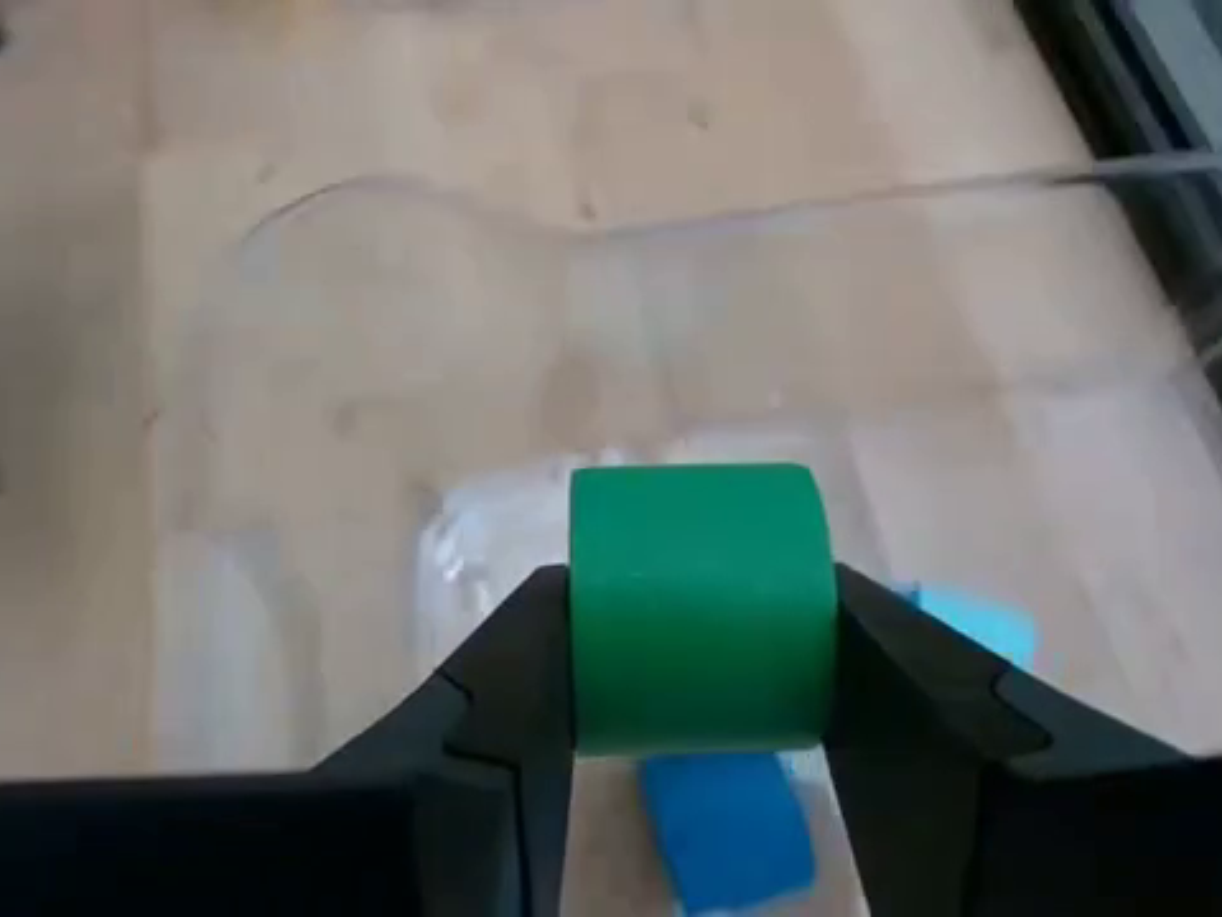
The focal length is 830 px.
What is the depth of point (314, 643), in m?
0.208
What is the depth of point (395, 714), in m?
0.068
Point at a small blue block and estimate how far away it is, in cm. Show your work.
Location: (721, 803)
Endpoints: (660, 845), (799, 803)
Size in pixels = sqrt((799 - 660)^2 + (845 - 803)^2) = 145 px
Physical size ≈ 3.1 cm
Depth = focal length * physical size / size in pixels = 830 * 3.1 / 145 = 17.7 cm
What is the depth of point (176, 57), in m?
0.274
